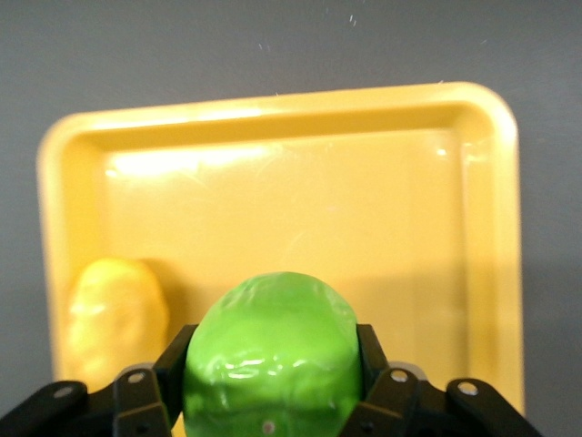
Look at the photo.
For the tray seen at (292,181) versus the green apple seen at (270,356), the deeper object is the tray.
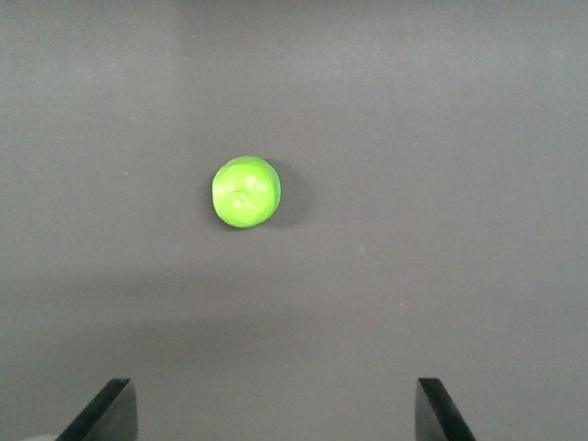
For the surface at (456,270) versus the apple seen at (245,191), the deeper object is the surface at (456,270).
